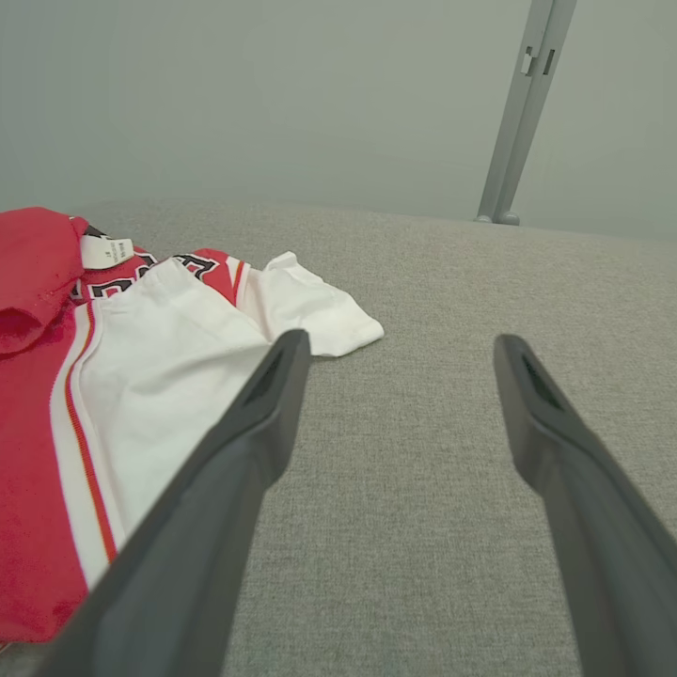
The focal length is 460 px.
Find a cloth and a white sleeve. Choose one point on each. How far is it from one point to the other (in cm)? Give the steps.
Cloth: at (63, 401), depth: about 20.9 cm
White sleeve: at (289, 299), depth: about 29.1 cm
Offset in the image plane: about 10.3 cm
Depth offset = 29.1 - 20.9 = 8.2 cm
Distance = sqrt(offset in the image plane^2 + depth offset^2) = sqrt(10.3^2 + 8.2^2) = 13.2 cm
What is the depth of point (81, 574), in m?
0.164
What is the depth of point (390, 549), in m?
0.203
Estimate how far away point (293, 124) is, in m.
0.666
